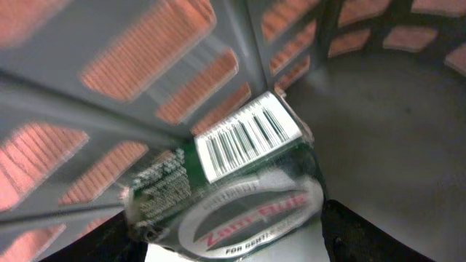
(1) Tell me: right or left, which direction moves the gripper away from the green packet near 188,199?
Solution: Right.
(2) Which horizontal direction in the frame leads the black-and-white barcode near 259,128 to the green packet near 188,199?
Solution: Left.
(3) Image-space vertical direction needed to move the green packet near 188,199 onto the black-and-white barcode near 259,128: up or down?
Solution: Up.
